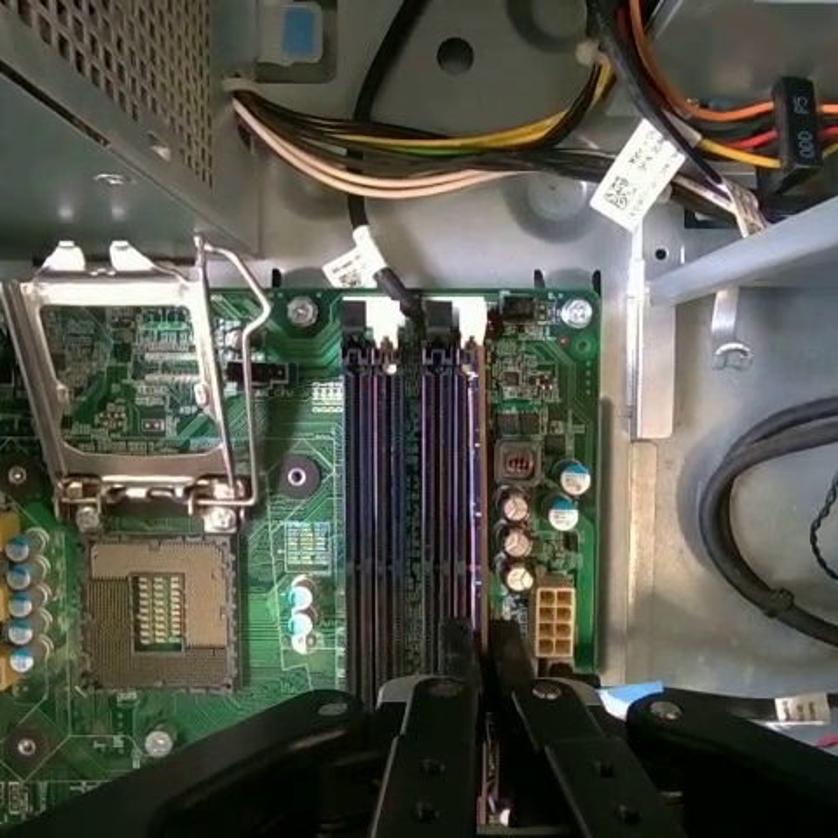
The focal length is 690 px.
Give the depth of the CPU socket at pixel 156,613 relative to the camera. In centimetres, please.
18.4 centimetres
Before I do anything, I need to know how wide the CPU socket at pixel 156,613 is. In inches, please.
1.6 inches
